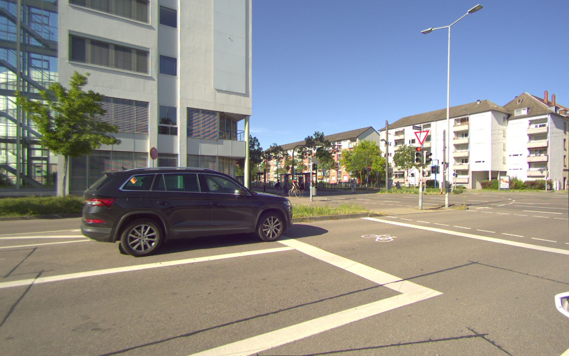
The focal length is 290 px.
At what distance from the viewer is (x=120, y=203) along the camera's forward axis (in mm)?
5308

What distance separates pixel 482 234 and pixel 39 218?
581 inches

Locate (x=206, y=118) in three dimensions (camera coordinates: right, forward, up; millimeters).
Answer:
(-6545, 23752, 4838)

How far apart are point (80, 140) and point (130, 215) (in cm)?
1275

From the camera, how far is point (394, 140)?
253 ft

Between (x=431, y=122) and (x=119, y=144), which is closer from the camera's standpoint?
(x=119, y=144)

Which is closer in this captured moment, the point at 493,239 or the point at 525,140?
the point at 493,239

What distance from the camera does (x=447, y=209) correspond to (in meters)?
14.5

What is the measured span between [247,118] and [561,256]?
2227cm

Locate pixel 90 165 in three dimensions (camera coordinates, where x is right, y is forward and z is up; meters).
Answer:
(-13.72, 20.43, 1.00)

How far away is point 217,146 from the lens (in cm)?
2383

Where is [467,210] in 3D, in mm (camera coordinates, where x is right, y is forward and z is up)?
(8665, 13985, -1394)

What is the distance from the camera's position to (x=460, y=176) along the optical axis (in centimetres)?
6101

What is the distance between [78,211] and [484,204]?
67.6ft

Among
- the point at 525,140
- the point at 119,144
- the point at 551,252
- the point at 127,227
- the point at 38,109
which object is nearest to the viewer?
the point at 127,227

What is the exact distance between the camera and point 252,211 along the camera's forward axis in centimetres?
672

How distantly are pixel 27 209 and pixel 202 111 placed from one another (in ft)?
45.3

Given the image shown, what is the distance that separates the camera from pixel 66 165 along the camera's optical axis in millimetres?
18603

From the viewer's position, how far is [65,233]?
7377mm

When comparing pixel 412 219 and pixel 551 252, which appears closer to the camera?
pixel 551 252

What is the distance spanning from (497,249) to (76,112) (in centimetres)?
1938

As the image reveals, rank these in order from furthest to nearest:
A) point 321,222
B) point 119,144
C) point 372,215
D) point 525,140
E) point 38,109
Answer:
point 525,140 → point 119,144 → point 38,109 → point 372,215 → point 321,222

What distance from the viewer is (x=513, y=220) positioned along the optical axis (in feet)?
34.8
